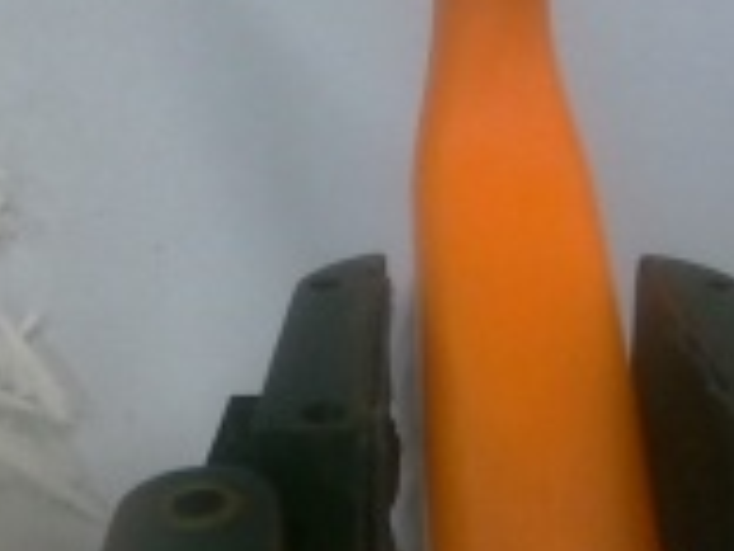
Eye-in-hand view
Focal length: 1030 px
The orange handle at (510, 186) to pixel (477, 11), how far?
18 mm
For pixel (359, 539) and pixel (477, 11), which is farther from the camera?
pixel (477, 11)
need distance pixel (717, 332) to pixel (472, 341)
21 mm
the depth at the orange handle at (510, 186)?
92 mm
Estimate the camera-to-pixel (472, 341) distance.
89 mm
